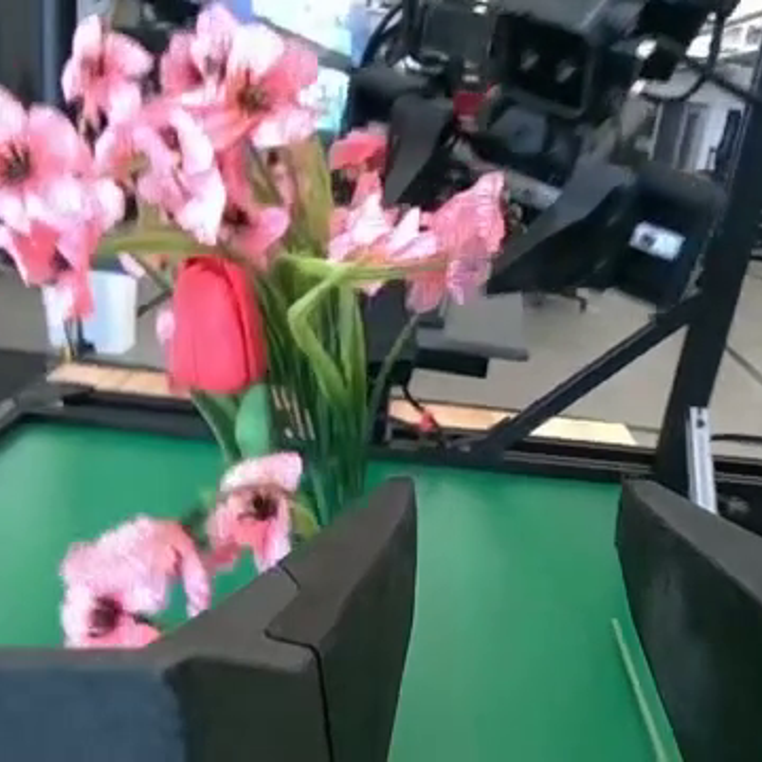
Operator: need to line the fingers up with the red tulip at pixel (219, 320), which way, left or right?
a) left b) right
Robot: a
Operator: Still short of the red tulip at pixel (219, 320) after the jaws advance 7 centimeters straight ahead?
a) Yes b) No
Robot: a
